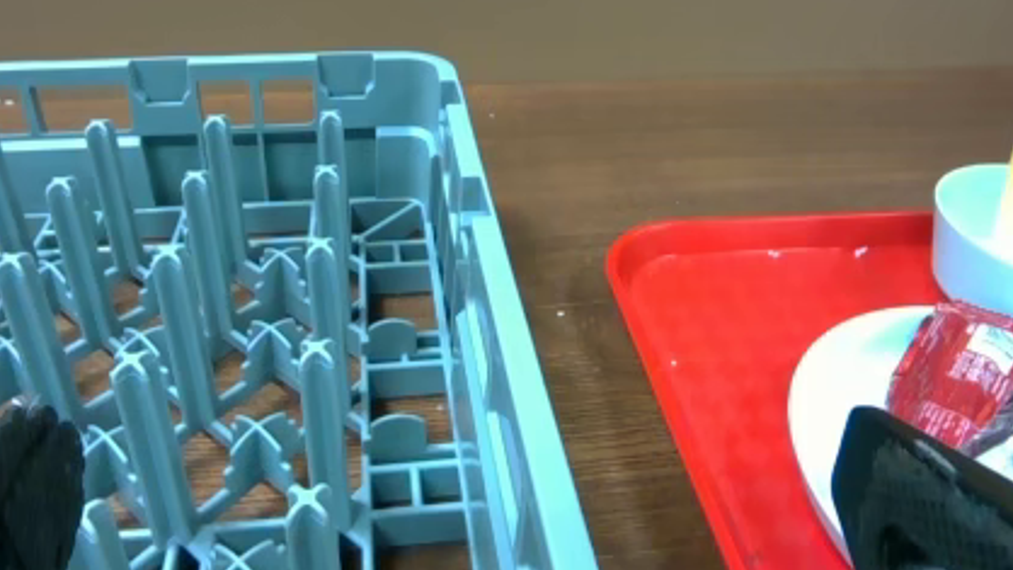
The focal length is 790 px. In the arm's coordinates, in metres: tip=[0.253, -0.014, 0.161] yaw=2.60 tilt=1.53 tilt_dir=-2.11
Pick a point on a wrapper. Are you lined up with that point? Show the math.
Wrapper: pixel (968, 384)
Going straight down, the gripper lands: below the picture
Offset right in the picture ≈ 0.195 m
Offset up in the picture ≈ 0.153 m
Picture right, in the arm's axes = (cos(yaw), sin(yaw)) = (cos(2.60), sin(2.60)) = (-0.857, 0.516)
Picture up, in the arm's axes = (-sin(yaw), cos(yaw)) = (-0.516, -0.857)
Move = offset right * picture right + offset up * picture up = 0.195 * (-0.857, 0.516) + 0.153 * (-0.516, -0.857) = (-0.246, -0.031) m
Target = tip + move = (0.253, -0.014) + (-0.246, -0.031) = (0.007, -0.045) m
Length of the move = sqrt((-0.246)^2 + (-0.031)^2) = 0.248 m
Lined up (within 0.02 m)? 0.248 >= 0.02, so no
